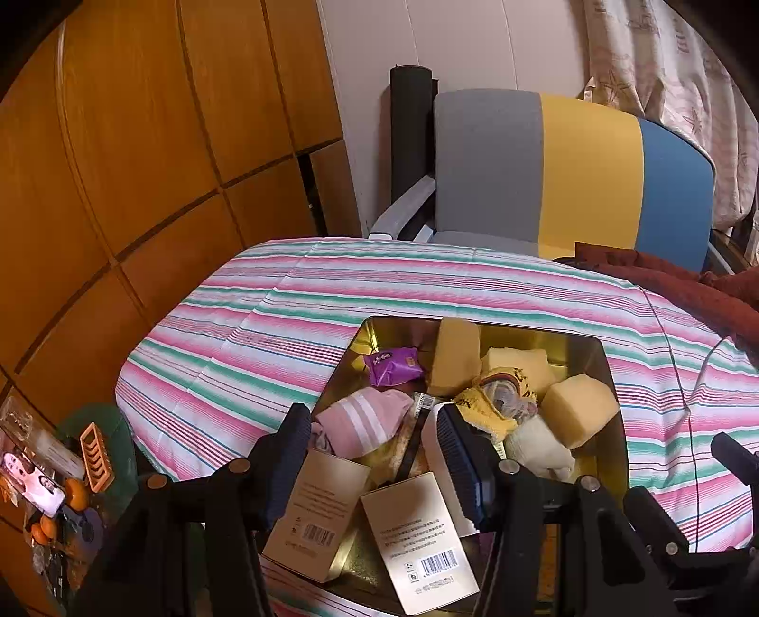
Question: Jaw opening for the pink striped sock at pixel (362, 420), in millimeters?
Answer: 53 mm

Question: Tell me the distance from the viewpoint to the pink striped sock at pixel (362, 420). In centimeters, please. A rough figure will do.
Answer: About 24 cm from the camera.

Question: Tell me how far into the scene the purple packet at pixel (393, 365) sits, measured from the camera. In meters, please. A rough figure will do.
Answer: 0.30 m from the camera.

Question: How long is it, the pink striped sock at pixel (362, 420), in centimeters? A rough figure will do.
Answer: around 8 cm

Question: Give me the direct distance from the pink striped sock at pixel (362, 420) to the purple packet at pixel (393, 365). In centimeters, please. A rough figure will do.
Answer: Best guess: 7 cm.

